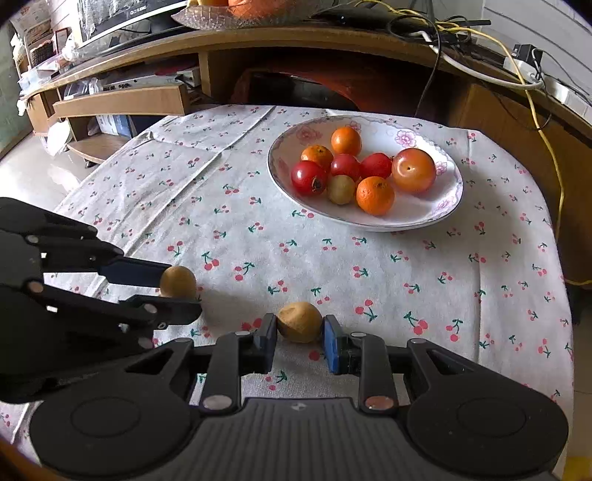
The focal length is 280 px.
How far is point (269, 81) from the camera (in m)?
0.406
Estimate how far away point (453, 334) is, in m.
0.165
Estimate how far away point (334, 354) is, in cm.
10.1
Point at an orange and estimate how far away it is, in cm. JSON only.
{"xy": [374, 194], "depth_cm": 20.9}
